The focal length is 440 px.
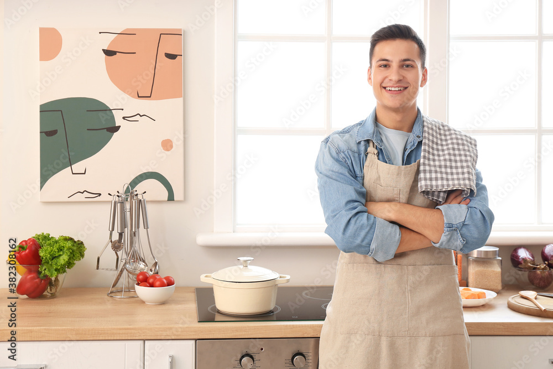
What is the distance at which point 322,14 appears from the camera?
2.19m

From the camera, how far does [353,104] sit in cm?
221

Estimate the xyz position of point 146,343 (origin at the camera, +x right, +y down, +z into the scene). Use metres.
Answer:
(-0.44, 0.54, 1.49)

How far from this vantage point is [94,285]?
6.74ft

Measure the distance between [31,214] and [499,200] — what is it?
2272 mm

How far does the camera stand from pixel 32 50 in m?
2.03

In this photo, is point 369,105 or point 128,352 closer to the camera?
point 128,352

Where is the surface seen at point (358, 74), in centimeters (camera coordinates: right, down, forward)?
(41, -55, 221)

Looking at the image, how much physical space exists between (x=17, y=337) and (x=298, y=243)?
1.16m

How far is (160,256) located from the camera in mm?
2088

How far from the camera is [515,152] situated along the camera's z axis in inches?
88.9

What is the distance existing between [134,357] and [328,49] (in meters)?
1.59

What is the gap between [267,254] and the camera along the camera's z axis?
6.97 feet

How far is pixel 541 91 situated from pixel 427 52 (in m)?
0.62

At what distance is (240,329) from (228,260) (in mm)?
639

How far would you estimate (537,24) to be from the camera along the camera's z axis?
2234mm

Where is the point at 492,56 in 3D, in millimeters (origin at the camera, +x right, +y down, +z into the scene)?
(1094, -650, 2248)

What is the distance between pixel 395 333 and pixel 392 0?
64.9 inches

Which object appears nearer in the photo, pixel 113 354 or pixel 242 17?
pixel 113 354

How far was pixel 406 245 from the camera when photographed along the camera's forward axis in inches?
50.4

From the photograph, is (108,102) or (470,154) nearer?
(470,154)
